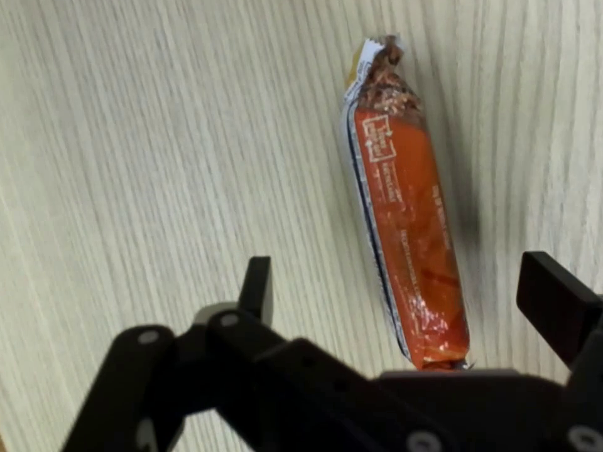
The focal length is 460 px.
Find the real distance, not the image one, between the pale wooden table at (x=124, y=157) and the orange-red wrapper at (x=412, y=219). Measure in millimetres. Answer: Approx. 135 mm.
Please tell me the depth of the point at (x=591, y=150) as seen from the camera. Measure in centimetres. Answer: Approx. 17.5 cm.
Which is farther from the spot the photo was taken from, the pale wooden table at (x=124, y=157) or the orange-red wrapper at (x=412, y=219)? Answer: The pale wooden table.
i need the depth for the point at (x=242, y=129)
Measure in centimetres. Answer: Approx. 19.7 cm.
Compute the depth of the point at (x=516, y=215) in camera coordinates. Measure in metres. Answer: Approx. 0.186 m.
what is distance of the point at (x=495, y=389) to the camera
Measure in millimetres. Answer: Approx. 89 mm.
